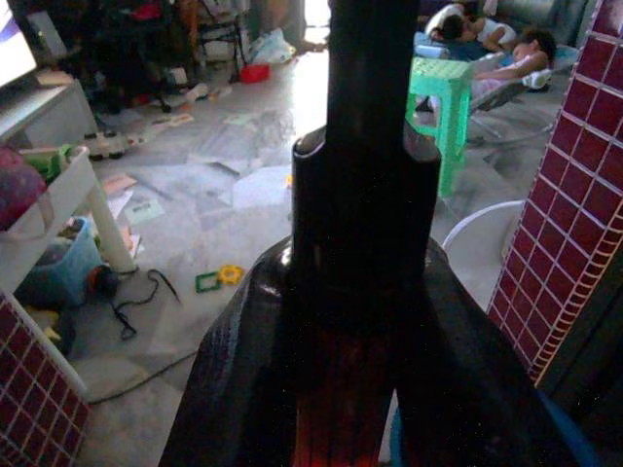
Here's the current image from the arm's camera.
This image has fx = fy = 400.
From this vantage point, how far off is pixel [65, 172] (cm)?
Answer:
Looks like 89.9 cm.
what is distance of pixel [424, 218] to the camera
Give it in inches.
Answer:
2.5 in.
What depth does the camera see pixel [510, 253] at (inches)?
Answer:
Roughly 27.2 in from the viewpoint.
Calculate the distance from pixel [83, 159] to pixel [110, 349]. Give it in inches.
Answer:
Best guess: 18.5 in.
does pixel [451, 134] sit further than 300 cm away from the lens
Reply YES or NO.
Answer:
NO
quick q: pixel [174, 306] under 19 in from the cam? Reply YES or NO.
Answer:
NO
